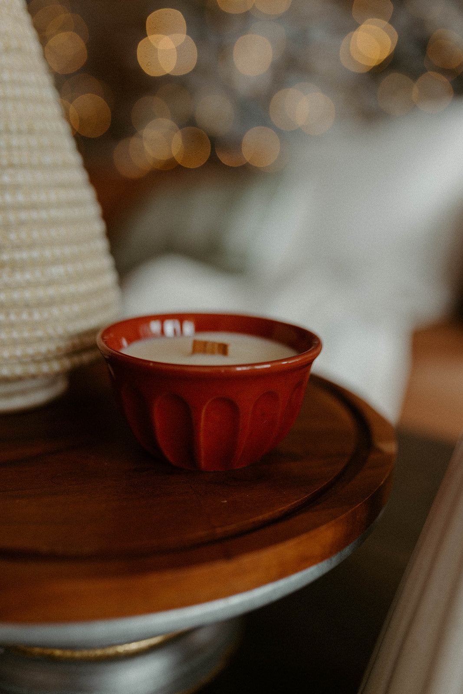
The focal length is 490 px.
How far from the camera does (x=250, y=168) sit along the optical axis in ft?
5.66

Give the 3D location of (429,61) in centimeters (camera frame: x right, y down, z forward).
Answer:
(56, -81, 139)

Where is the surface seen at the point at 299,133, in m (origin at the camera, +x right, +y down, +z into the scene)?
(0.23, -0.72, 1.64)

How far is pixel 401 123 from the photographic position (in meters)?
1.15

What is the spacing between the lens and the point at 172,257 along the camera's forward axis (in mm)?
1055

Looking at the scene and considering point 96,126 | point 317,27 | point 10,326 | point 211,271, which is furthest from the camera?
point 96,126

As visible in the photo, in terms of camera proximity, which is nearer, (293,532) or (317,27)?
(293,532)

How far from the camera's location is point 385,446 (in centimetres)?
34

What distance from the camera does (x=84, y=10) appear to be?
1744 mm

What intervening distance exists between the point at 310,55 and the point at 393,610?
1653 millimetres

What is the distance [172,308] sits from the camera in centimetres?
83

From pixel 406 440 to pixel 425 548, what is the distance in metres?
0.45

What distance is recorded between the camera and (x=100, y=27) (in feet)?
5.76

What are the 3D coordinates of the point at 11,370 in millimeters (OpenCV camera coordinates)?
(-156, 17, 346)

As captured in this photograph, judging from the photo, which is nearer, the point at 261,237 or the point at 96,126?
the point at 261,237

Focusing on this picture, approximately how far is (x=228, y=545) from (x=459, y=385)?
81 cm

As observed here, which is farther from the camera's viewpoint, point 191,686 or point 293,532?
point 191,686

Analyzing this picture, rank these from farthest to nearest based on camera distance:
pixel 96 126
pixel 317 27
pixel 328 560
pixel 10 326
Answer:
pixel 96 126
pixel 317 27
pixel 10 326
pixel 328 560

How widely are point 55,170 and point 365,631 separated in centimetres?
47

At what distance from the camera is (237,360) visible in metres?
0.30

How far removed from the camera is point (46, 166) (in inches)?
13.8

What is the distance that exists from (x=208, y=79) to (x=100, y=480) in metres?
1.73

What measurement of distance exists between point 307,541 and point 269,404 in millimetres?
79
